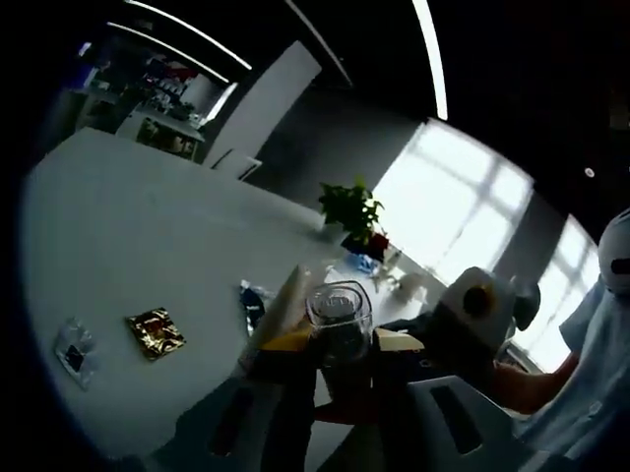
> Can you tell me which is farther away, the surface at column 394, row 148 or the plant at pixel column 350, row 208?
The surface at column 394, row 148
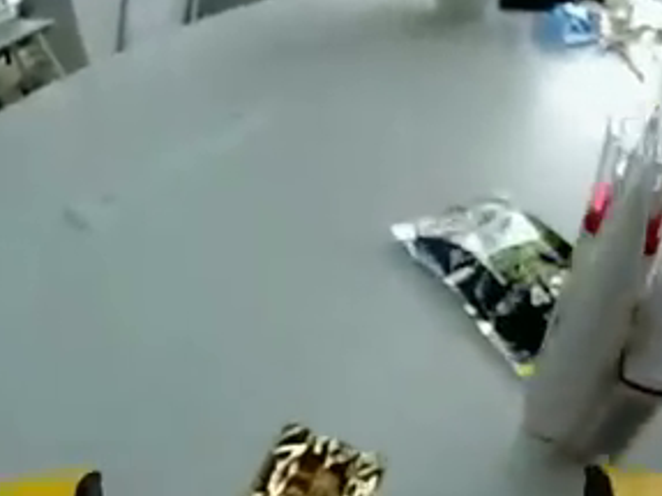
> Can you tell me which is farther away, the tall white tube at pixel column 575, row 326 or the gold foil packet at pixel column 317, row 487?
The gold foil packet
